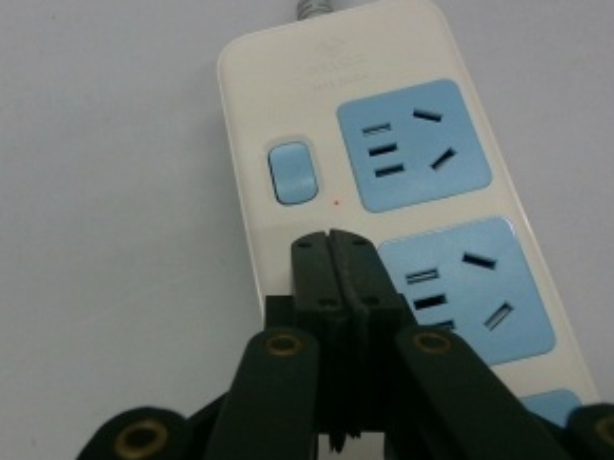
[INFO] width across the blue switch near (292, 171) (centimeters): 1.1
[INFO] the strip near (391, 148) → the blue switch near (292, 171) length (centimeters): 2.7
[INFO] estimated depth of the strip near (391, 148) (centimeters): 12.2
